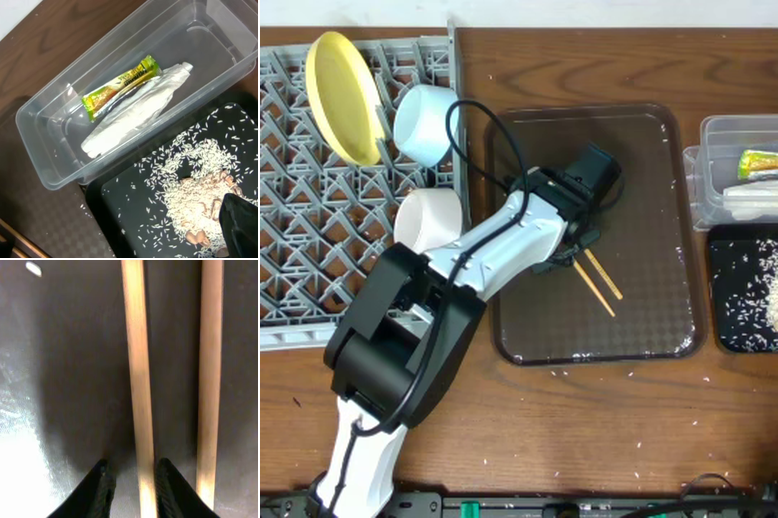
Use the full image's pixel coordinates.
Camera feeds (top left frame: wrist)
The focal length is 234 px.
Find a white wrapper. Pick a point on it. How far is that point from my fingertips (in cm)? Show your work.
Where the fingertips would meet: pixel (102, 213), depth ≈ 9.5 cm
White wrapper: pixel (137, 111), depth ≈ 34.9 cm
Ahead = object depth − fingertip depth = 34.9 − 9.5 = 25.4 cm
Right of the fingertips ≈ 5.2 cm
Down from the fingertips ≈ -6.0 cm
Distance = √(ahead² + right² + down²) = √(25.4² + 5.2² + (-6.0)²) = 26.6 cm
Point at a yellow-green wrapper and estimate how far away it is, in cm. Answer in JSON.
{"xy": [119, 86], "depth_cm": 36.5}
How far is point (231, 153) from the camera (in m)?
0.316
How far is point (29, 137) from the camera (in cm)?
34.0
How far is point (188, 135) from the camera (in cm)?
33.9
